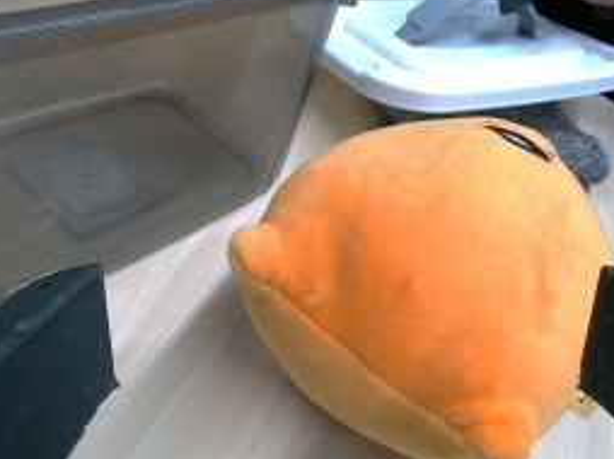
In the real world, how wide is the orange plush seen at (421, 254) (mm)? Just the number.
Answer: 110
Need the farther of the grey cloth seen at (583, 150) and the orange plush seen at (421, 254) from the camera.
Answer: grey cloth
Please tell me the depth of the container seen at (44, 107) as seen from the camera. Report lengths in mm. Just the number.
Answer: 160
